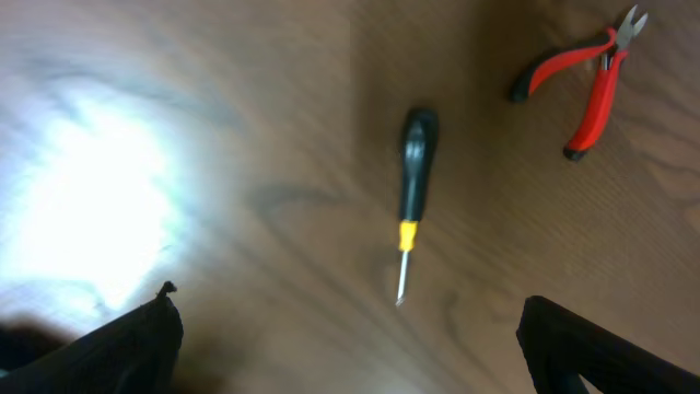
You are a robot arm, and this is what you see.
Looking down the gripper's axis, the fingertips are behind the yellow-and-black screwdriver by 15.0 cm.
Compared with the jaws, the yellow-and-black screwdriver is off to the right.
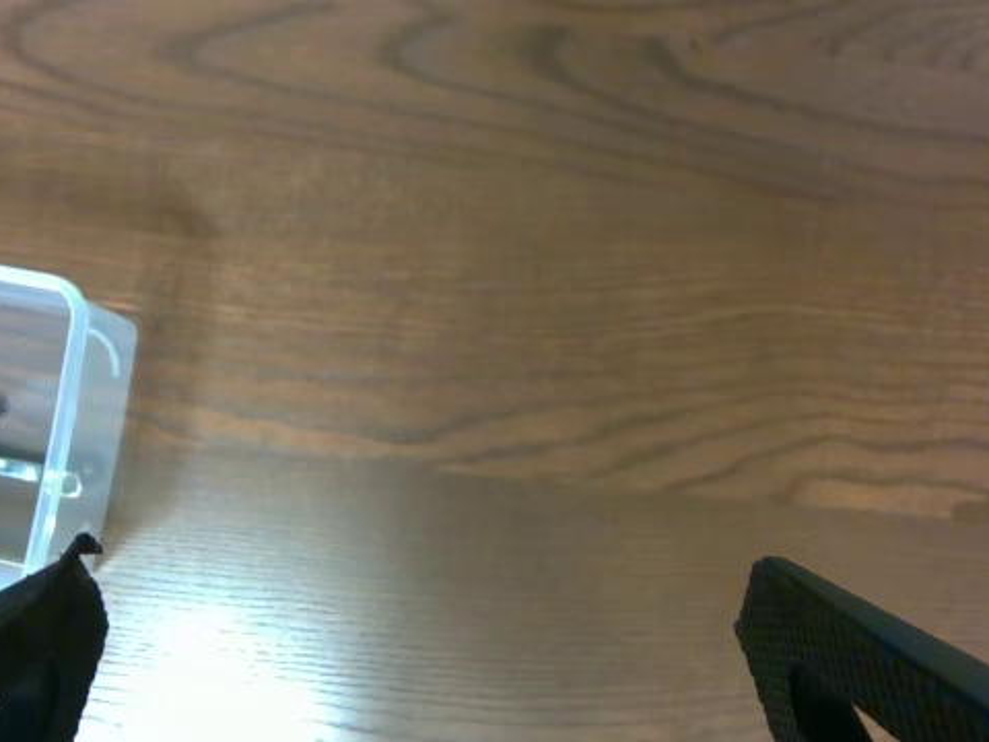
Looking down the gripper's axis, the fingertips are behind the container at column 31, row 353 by 30.5 cm.
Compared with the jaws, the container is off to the left.
